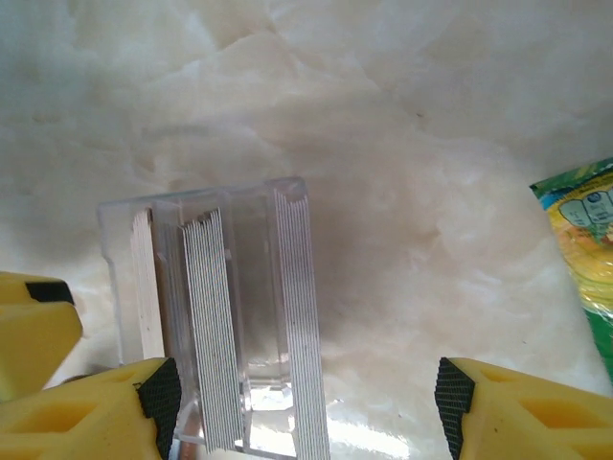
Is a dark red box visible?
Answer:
No
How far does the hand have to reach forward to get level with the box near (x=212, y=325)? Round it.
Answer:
About 4 centimetres
